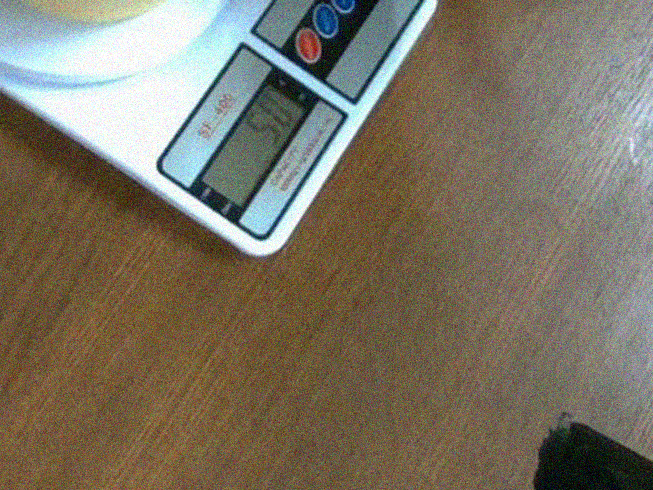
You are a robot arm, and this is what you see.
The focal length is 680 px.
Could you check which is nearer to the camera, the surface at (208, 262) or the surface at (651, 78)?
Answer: the surface at (208, 262)
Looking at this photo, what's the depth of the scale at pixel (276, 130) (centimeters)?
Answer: 29 centimetres
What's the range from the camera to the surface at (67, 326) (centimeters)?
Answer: 28 centimetres
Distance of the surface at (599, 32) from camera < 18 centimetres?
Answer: no
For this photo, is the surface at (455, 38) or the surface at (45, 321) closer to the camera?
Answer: the surface at (45, 321)
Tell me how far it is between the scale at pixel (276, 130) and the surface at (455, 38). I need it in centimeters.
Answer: 10 centimetres
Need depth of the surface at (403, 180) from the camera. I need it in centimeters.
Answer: 31 centimetres
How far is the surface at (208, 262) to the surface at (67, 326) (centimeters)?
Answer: 7 centimetres
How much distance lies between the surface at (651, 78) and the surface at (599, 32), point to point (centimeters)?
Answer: 3 centimetres
